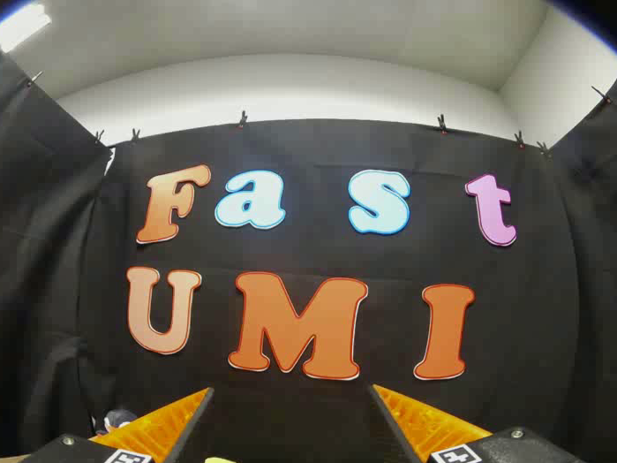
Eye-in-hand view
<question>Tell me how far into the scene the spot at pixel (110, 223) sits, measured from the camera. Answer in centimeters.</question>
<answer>97.8 centimetres</answer>
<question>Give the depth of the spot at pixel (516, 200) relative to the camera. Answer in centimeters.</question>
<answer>83.9 centimetres</answer>
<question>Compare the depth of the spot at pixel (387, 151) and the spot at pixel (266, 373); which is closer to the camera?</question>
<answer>The spot at pixel (266, 373)</answer>
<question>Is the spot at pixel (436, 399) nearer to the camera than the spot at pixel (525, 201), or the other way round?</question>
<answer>The spot at pixel (436, 399)</answer>
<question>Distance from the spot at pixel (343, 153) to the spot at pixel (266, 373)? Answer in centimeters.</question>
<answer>84.8 centimetres</answer>
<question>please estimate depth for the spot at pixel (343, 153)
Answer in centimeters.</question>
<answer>98.9 centimetres</answer>
